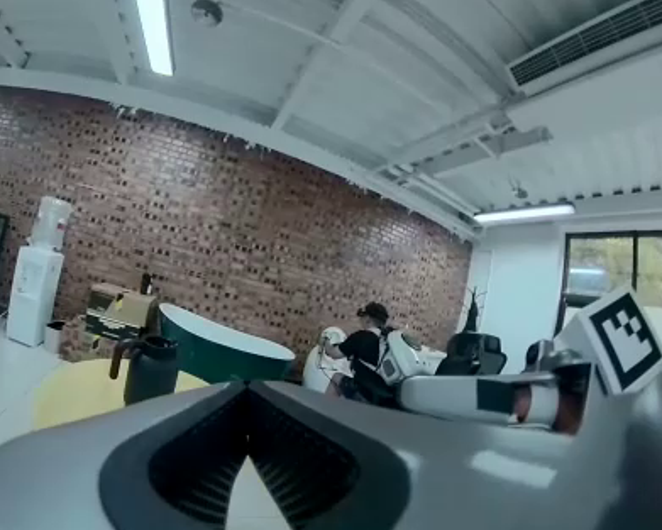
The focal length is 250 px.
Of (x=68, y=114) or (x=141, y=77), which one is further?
(x=141, y=77)

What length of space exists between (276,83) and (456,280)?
3556mm

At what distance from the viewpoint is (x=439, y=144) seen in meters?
2.323

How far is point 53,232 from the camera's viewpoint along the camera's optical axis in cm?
127.6

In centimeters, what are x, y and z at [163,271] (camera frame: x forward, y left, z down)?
(200.7, 152.3, 6.7)

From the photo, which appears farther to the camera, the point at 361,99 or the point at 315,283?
the point at 315,283

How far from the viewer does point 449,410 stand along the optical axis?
0.506 ft

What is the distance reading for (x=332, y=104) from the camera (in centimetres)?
232.4

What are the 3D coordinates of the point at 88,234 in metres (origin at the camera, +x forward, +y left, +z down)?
(1.641, 2.166, -0.290)

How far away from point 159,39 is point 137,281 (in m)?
2.005

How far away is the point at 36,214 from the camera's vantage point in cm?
134.7

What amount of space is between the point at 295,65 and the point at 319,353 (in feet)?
8.685

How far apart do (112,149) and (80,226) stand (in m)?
0.817

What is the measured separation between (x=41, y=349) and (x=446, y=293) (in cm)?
481.2

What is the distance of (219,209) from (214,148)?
63.9cm

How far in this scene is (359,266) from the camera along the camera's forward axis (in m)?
3.034

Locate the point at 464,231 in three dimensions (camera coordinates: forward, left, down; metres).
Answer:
(3.917, -2.053, -0.500)

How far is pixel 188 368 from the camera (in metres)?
1.615

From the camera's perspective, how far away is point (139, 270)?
1895 mm

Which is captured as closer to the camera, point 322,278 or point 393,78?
point 393,78

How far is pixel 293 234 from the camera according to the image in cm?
263.2
